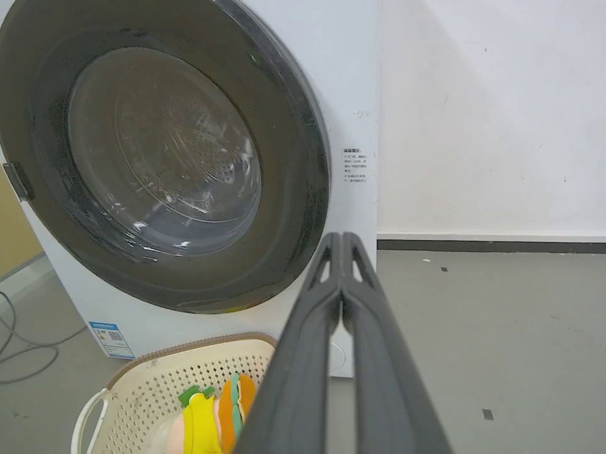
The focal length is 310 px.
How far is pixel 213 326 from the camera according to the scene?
24.06 inches

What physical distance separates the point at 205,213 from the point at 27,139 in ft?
0.86

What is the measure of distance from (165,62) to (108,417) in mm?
535

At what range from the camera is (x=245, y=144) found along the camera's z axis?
463 mm

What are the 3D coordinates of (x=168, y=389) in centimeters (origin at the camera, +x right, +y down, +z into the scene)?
(-25.1, 30.5, 60.2)

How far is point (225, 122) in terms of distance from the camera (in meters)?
0.45

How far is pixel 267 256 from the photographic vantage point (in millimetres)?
458

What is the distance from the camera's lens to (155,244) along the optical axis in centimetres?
54.9

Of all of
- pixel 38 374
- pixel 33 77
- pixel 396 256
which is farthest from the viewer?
pixel 396 256

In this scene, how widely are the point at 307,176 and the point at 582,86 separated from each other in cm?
81.6

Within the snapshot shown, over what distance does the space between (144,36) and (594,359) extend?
974mm

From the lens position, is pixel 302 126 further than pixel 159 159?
No

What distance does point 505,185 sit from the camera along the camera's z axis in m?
0.85

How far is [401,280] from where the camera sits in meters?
0.90

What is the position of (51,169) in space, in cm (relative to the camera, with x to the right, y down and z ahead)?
(-37.6, -8.7, 49.2)

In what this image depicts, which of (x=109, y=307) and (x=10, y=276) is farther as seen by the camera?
(x=10, y=276)

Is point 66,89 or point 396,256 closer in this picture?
point 66,89

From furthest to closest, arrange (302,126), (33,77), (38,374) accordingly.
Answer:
(38,374) > (33,77) > (302,126)

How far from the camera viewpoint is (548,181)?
31.95 inches

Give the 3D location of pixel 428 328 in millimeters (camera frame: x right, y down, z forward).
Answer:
(305, 248, 731)

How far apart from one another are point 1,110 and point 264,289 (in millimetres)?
435

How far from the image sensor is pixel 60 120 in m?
0.46

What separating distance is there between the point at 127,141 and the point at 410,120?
0.67 m
